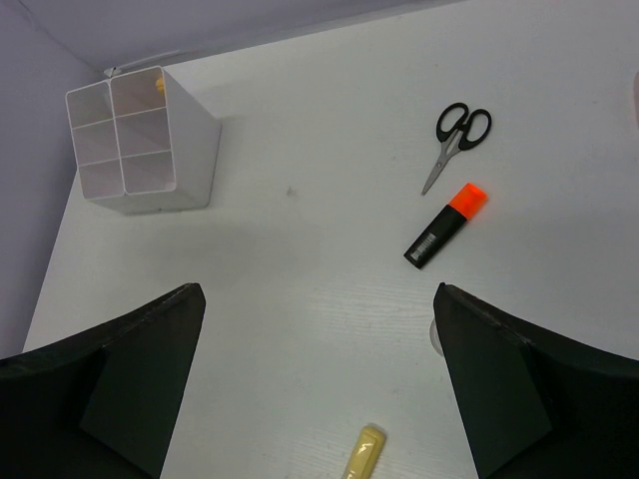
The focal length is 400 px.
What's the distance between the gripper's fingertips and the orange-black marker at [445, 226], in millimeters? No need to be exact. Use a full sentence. The separation between the fingertips and the orange-black marker at [445, 226] measures 298 mm.
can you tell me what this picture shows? a white table seen from above a gripper, with a small compartment organizer and a few stationery items spread out on it.
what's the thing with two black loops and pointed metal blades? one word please scissors
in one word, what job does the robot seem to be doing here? tidying
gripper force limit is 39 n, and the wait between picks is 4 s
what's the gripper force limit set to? the gripper force limit is 39 n.
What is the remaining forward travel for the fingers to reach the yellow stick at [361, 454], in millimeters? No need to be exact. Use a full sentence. Along where the gripper points, the separation between its tips and the yellow stick at [361, 454] is 10 mm.
